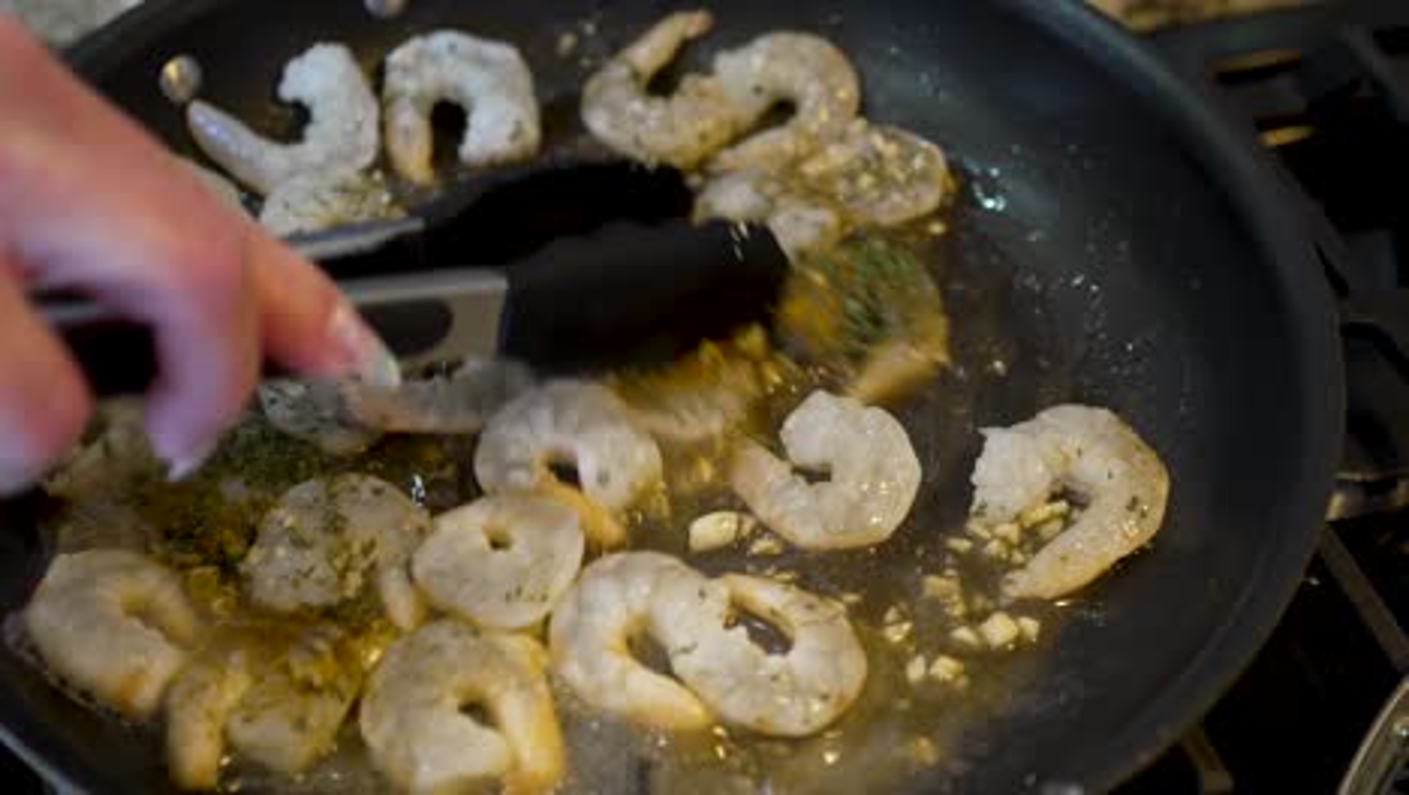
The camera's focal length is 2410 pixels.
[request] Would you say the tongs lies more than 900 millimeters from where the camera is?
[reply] no
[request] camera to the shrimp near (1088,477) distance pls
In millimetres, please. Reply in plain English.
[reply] 525 millimeters, roughly.
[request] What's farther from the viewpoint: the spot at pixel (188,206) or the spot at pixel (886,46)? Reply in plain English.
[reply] The spot at pixel (886,46).
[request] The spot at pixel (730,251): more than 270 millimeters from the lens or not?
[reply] yes
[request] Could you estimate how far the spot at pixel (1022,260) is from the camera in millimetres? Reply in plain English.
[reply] About 585 millimeters from the camera.
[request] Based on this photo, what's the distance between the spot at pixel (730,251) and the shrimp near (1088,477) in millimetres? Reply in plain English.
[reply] Roughly 92 millimeters.
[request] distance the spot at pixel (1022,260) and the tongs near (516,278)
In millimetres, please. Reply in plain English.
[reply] They're about 146 millimeters apart.
